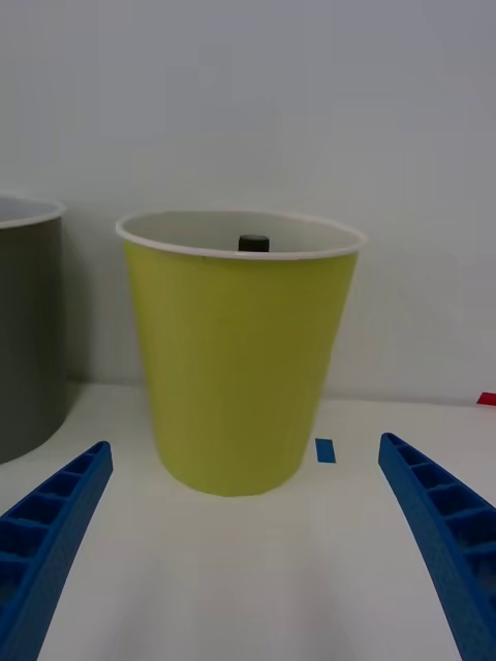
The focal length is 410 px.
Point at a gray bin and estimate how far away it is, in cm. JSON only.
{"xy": [31, 311], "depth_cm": 35.5}
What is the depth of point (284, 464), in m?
0.37
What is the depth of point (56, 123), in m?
0.39
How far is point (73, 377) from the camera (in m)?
0.53
